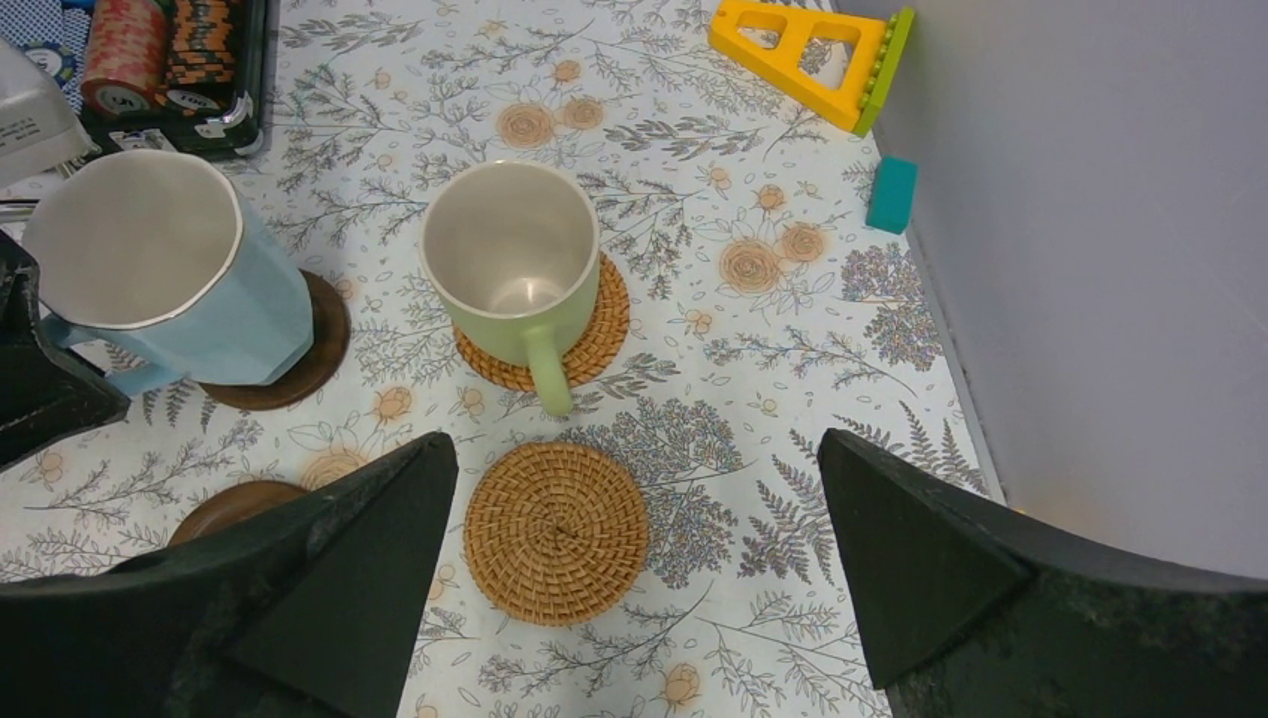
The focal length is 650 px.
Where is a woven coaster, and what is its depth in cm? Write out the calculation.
Pixel: (556, 512)
Edges: (464, 534), (648, 534)
Apparent size = 648 - 464 = 184 px
True size ~ 9.9 cm
Depth = focal length * true size / apparent size = 650 * 9.9 / 184 = 35.0 cm
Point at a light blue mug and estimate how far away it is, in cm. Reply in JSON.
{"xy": [169, 275], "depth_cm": 29.7}
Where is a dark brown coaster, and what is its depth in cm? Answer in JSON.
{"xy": [319, 362], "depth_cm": 37.1}
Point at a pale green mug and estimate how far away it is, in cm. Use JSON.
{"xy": [513, 220], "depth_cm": 33.1}
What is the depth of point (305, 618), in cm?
8.5
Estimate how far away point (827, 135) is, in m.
0.46
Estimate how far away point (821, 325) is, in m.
0.41
